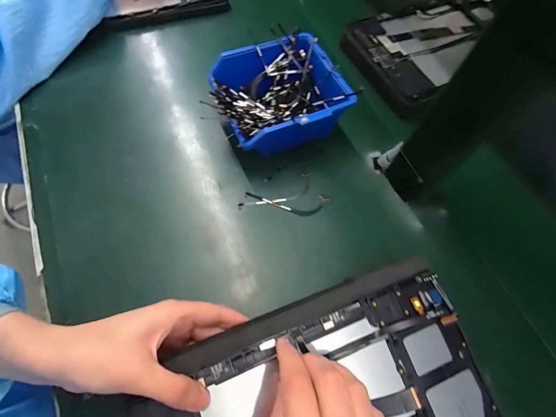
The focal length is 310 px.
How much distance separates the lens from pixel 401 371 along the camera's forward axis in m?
0.228

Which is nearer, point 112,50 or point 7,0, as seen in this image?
point 7,0

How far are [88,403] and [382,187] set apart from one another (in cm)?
32.8

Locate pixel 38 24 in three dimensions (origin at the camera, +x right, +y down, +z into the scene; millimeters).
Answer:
(-272, -209, 358)

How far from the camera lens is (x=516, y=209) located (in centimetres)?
33.6

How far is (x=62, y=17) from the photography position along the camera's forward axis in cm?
37.1

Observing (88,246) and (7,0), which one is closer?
(88,246)

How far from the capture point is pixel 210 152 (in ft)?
1.137

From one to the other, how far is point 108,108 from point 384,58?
0.350 metres

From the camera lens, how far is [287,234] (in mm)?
312

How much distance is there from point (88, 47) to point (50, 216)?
0.236 m

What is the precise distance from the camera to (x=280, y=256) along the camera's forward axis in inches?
11.95

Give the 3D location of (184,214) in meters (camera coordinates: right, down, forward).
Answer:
(-0.095, 0.006, 0.318)

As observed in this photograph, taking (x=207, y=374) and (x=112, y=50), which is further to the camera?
(x=112, y=50)

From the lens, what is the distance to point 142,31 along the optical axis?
0.426 m

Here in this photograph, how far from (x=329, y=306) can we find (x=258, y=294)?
0.077 meters

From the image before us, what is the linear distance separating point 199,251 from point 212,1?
1.181 ft

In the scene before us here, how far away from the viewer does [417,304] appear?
0.240 m

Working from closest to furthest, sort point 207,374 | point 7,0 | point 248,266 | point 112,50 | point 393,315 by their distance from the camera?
1. point 207,374
2. point 393,315
3. point 248,266
4. point 7,0
5. point 112,50

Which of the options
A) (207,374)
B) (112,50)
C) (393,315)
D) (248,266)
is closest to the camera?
(207,374)

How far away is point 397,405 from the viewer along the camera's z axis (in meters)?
0.222

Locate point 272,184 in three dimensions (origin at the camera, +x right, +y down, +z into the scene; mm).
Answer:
(-5, -26, 338)

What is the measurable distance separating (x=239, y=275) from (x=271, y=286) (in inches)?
1.25
